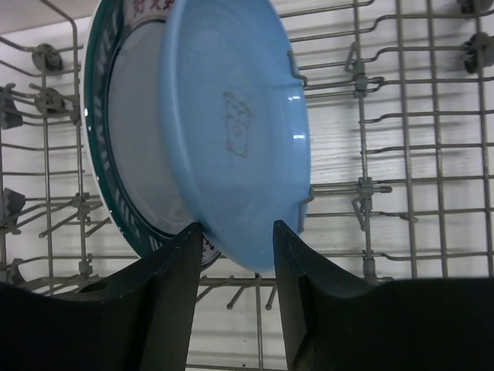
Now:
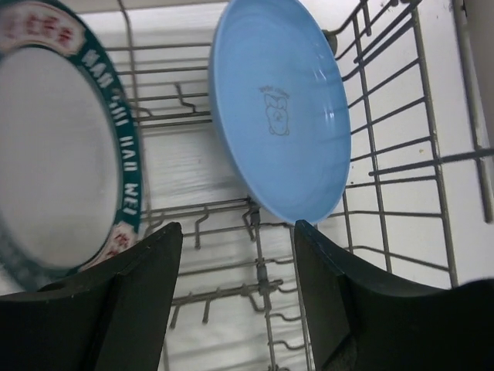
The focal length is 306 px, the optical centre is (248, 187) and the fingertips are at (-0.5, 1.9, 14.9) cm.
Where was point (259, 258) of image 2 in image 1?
[367, 250]
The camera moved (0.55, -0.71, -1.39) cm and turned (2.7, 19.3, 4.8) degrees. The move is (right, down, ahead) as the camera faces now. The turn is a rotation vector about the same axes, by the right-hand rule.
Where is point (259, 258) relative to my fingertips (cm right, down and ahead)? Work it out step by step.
Match in image 1: (367, 250)
Lens distortion: small
With the camera's turn undone = (367, 250) rotated by (-2.7, -19.3, -4.8) degrees = (264, 255)
Parallax in x = 264 - 259 = 5 px, too small to triangulate
Depth by eye ≈ 34.2 cm
Right of the camera = (x - centre x) × depth / focal length = (259 - 248) × 34.2 / 306 = 1.2 cm
Down from the camera = (y - centre y) × depth / focal length = (258 - 187) × 34.2 / 306 = 7.9 cm
Offset = (right, down, depth) - fingertips = (1.2, 7.9, 34.2) - (-0.5, 1.9, 14.9) = (1.7, 6.0, 19.3) cm
Between the fingers? no
